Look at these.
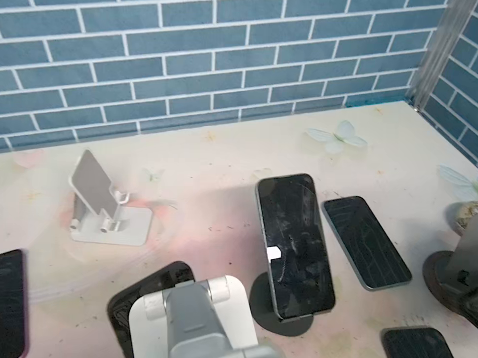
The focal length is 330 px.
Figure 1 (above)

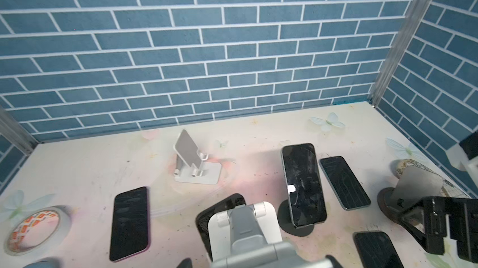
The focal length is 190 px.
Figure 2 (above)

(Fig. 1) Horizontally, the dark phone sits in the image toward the right.
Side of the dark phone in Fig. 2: right.
